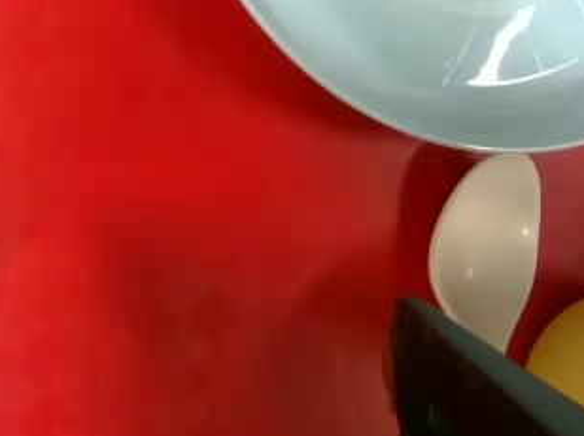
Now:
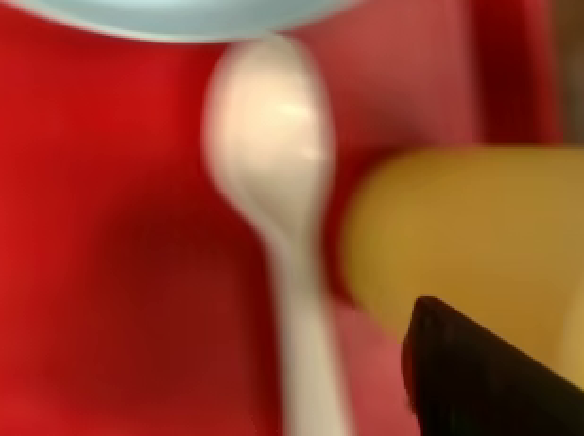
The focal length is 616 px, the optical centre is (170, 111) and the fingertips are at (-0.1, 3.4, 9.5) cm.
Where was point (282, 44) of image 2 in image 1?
[525, 164]
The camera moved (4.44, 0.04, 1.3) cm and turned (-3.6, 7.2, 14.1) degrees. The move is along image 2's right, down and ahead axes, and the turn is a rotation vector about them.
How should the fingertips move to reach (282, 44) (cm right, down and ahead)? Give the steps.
Same point in image 1: (525, 164)
Lens distortion: small
Corrected for the turn = (525, 164) rotated by (3.6, -7.2, -14.1) degrees = (427, 50)
Shift in x = 427 - 282 = 145 px
Pixels from centre = 427 - 170 = 257 px
Depth = (focal length · move right - pixels from centre · move ahead) / shift = (616 · 4.44 - 257 · 1.3) / 145 = (2735.04 - 334.1) / 145 = 2400.94 / 145 = 16.6 cm
Right of the camera = (x - centre x) · depth / focal length = (282 - 170) · 16.6 / 616 = 3.0 cm
Down from the camera = (y - centre y) · depth / focal length = (44 - 111) · 16.6 / 616 = -1.8 cm
Offset = (right, down, depth) - fingertips = (3.0, -1.8, 16.6) - (-0.1, 3.4, 9.5) = (3.1, -5.2, 7.1) cm
Between the fingers? no
